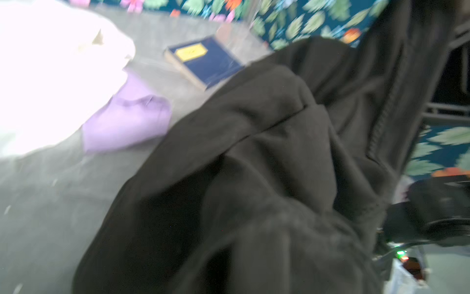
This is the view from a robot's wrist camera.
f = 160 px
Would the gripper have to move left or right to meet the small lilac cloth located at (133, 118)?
left
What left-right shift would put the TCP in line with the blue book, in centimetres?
left 5.2 cm
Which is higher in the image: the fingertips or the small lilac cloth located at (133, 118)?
the small lilac cloth located at (133, 118)
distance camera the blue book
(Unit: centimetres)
41.9 cm
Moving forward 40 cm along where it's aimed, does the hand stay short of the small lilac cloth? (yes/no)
no
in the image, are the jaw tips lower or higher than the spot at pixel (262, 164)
lower
